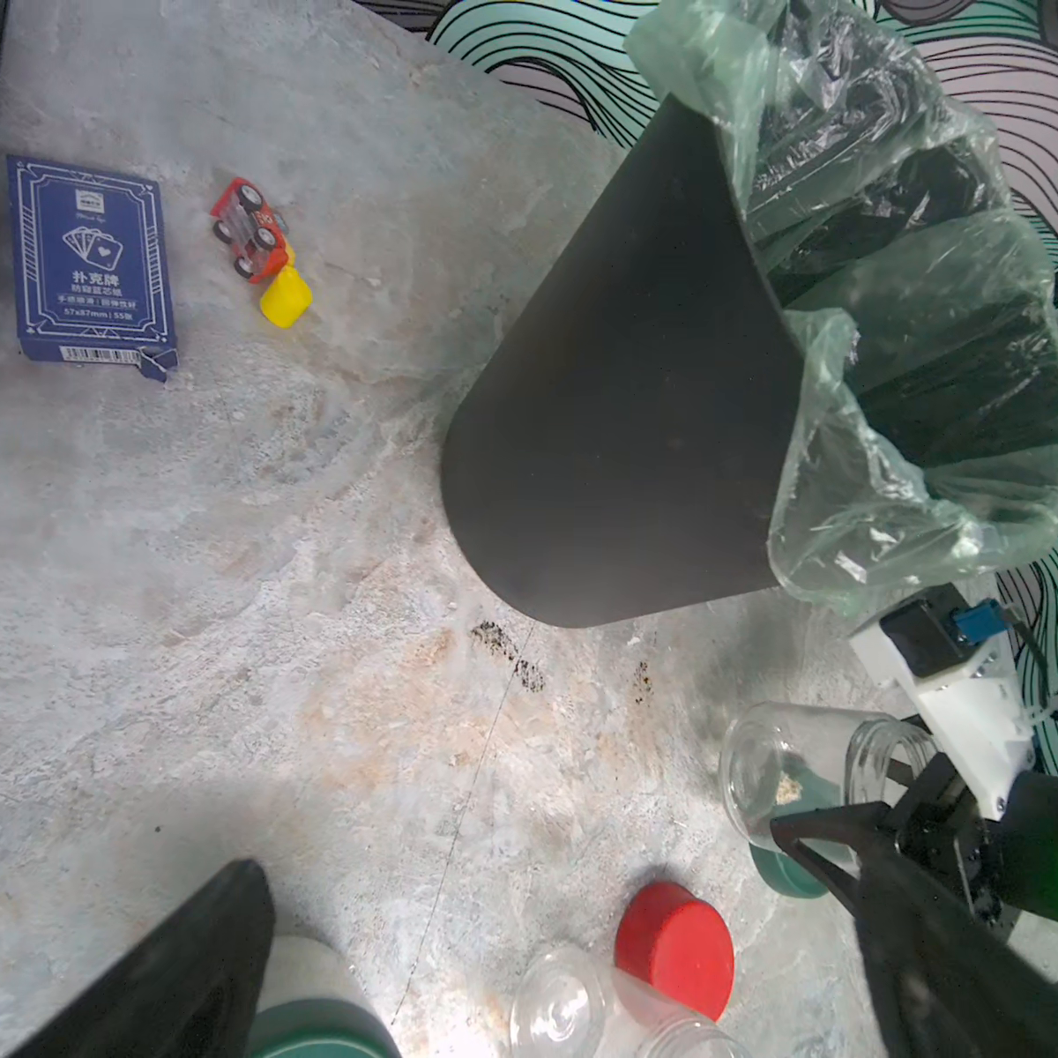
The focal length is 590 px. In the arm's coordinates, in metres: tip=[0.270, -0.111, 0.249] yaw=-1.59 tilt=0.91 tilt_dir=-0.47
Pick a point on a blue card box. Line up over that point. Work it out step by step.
Blue card box: pixel (89, 262)
Going straight down, the gripper lands at: (326, 792)
Offset right in the picture ~ -0.136 m
Offset up in the picture ~ 0.225 m
Picture right, in the arm's axes = (cos(yaw), sin(yaw)) = (cos(-1.59), sin(-1.59)) = (-0.019, -1.000)
Picture up, in the arm's axes = (-sin(yaw), cos(yaw)) = (1.000, -0.019)
Move = offset right * picture right + offset up * picture up = -0.136 * (-0.019, -1.000) + 0.225 * (1.000, -0.019) = (0.228, 0.132) m
Goal = tip + move = (0.270, -0.111) + (0.228, 0.132) = (0.498, 0.021) m
Length of the move = sqrt(0.228**2 + 0.132**2) = 0.263 m
Lined up already (within 0.02 m)? 0.263 >= 0.02, so no
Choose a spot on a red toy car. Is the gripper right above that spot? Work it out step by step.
Red toy car: pixel (249, 227)
Going straight down, the gripper lands at: (326, 792)
Offset right in the picture ~ -0.075 m
Offset up in the picture ~ 0.271 m
Picture right, in the arm's axes = (cos(yaw), sin(yaw)) = (cos(-1.59), sin(-1.59)) = (-0.019, -1.000)
Picture up, in the arm's axes = (-sin(yaw), cos(yaw)) = (1.000, -0.019)
Move = offset right * picture right + offset up * picture up = -0.075 * (-0.019, -1.000) + 0.271 * (1.000, -0.019) = (0.272, 0.070) m
Goal = tip + move = (0.270, -0.111) + (0.272, 0.070) = (0.542, -0.041) m
Length of the move = sqrt(0.272**2 + 0.070**2) = 0.281 m
Lined up (within 0.02 m)? 0.281 >= 0.02, so no
